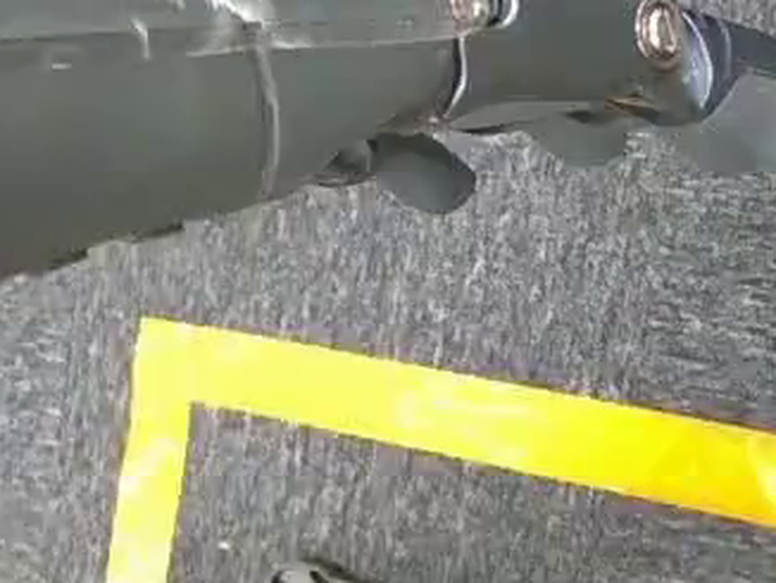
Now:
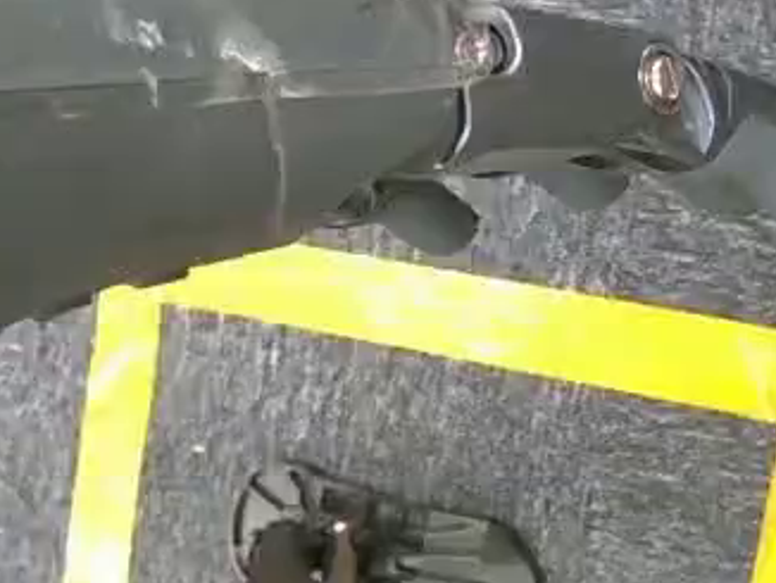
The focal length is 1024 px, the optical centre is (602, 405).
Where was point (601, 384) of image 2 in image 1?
[614, 489]
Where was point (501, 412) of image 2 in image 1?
[516, 515]
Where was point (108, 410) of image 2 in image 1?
[138, 505]
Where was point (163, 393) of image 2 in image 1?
[191, 490]
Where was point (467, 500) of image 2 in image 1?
out of view
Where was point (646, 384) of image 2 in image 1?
[659, 489]
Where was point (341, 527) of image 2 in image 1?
out of view
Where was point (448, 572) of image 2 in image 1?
out of view
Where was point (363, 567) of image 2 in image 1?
out of view
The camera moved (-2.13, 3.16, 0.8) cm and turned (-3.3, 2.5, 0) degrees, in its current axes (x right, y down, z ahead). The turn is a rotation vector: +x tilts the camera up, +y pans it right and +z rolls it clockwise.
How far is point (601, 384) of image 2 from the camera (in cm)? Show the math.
In image 1: (614, 489)
Lens distortion: small
Corrected for the turn = (614, 489) rotated by (3.3, -2.5, 0) degrees = (569, 430)
Disparity in y = 430 - 384 = 46 px
Pixels from centre = 430 - 405 = 25 px
Depth = (focal length * move down - pixels from centre * move ahead) / disparity = (1024 * 3.16 - 25 * 0.8) / 46 = (3235.84 - 20) / 46 = 3215.84 / 46 = 69.9 cm
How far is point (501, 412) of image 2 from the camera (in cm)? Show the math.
In image 1: (516, 515)
Lens distortion: small
Corrected for the turn = (516, 515) rotated by (3.3, -2.5, 0) degrees = (471, 456)
Disparity in y = 456 - 412 = 44 px
Pixels from centre = 456 - 405 = 51 px
Depth = (focal length * move down - pixels from centre * move ahead) / disparity = (1024 * 3.16 - 51 * 0.8) / 44 = (3235.84 - 40.8) / 44 = 3195.04 / 44 = 72.6 cm
